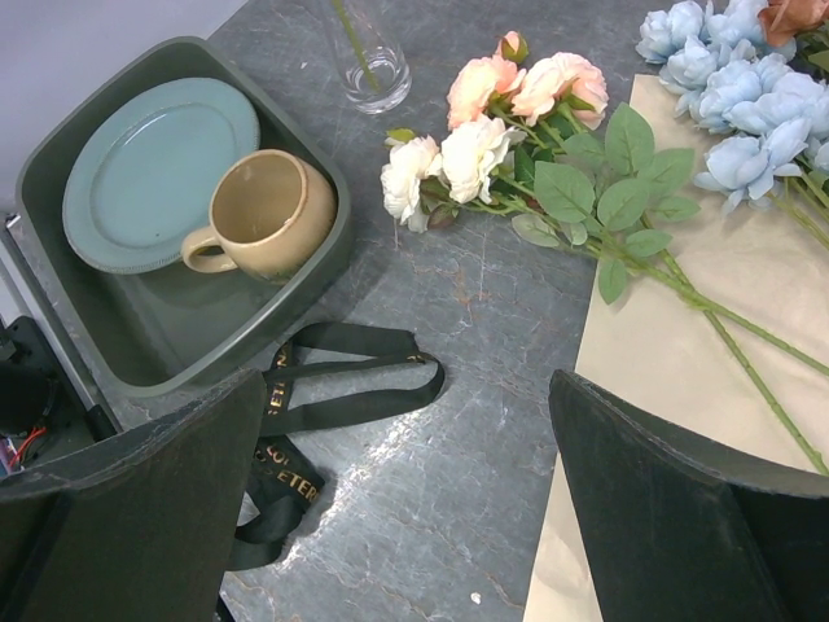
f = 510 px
Q1. In a NumPy image array indexed as img[row, col] with row 0 at the top, is the row index of the vase larger than that of the light blue bloom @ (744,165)?
A1. no

Q2. If a robot correctly reported which side of the vase the light blue bloom is on, what did it report, left or right?
A2. right

Q3. If the light blue bloom is going to bump into the vase by moving sideways, it has to move which way in the picture, right or left?
A3. left

